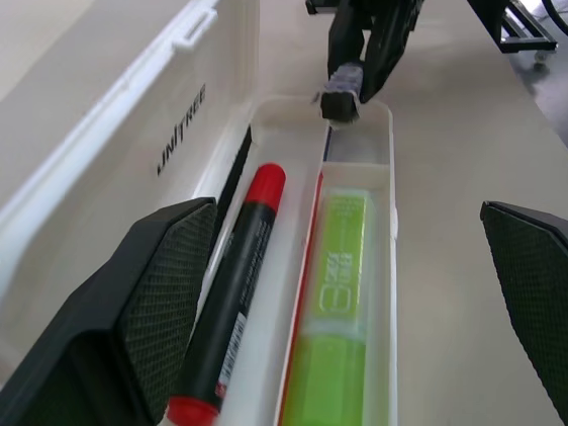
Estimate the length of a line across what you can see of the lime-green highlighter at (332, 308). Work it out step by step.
True span ≈ 2.3 cm
Endpoints: (304, 306), (366, 311)
Apparent span = √((366 − 304)² + (311 − 306)²) = 62 px
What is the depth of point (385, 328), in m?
0.15
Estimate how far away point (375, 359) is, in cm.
14.4
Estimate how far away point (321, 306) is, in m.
0.14
